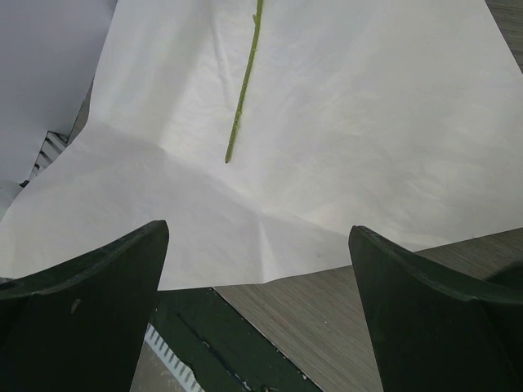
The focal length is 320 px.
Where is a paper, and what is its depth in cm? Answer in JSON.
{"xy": [382, 118], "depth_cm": 30.4}
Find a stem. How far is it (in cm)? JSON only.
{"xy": [257, 16], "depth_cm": 39.4}
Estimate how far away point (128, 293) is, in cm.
10.9
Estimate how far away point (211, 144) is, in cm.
41.0
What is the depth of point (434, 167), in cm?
27.7
